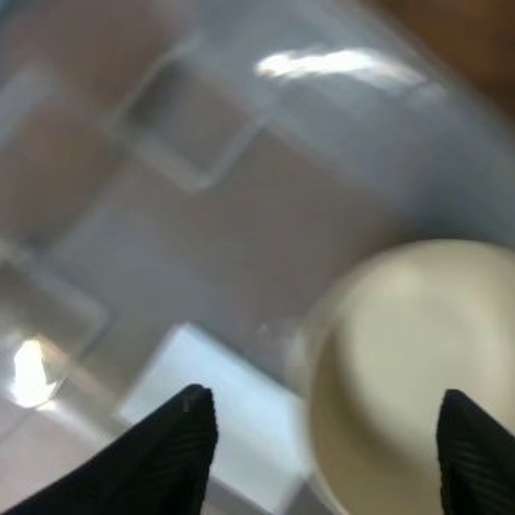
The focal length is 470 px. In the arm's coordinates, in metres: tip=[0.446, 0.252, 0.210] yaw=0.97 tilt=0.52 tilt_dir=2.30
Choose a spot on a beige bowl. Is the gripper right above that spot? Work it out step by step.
Beige bowl: pixel (447, 316)
Where the gripper would land: (277, 333)
Gap right in the picture: about 0.114 m
Gap up in the picture: about 0.011 m
Picture right, in the arm's axes = (cos(yaw), sin(yaw)) = (cos(0.97), sin(0.97)) = (0.565, 0.825)
Picture up, in the arm's axes = (-sin(yaw), cos(yaw)) = (-0.825, 0.565)
Move = gap right * picture right + gap up * picture up = 0.114 * (0.565, 0.825) + 0.011 * (-0.825, 0.565) = (0.055, 0.100) m
New position = tip + move = (0.446, 0.252) + (0.055, 0.100) = (0.501, 0.352) m
Length of the move = sqrt(0.055^2 + 0.100^2) = 0.114 m
Lined up (within 0.02 m)? 0.114 >= 0.02, so no
